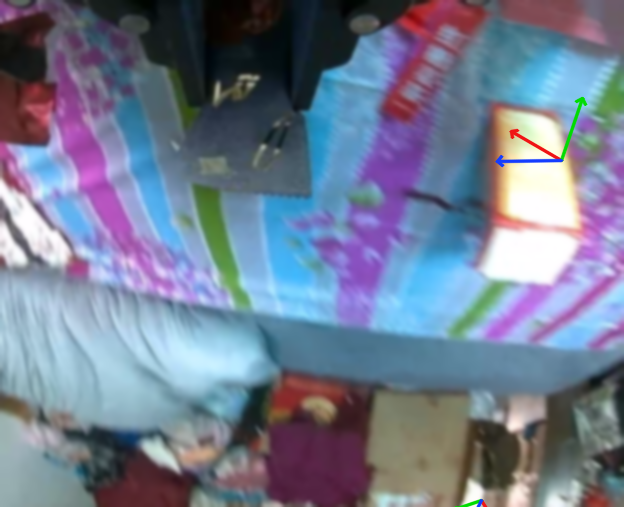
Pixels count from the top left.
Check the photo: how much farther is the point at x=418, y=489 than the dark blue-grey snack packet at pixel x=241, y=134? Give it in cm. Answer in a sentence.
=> The point at x=418, y=489 is 130 cm farther back.
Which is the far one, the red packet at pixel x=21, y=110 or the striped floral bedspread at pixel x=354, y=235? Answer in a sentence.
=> That would be the striped floral bedspread.
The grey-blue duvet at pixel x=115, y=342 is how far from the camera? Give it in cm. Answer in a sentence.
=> I'd estimate 84 cm.
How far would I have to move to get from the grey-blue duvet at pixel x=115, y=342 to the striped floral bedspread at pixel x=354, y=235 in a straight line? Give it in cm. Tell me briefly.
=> Around 66 cm, point to point.
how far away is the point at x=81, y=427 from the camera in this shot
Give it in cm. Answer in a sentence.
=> That's 122 cm.
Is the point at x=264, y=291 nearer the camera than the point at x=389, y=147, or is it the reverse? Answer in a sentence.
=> Pretty sure it's the point at x=389, y=147.
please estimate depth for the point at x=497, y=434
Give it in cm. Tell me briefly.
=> Somewhere near 352 cm.
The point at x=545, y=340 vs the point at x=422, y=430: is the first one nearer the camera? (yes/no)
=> Yes.
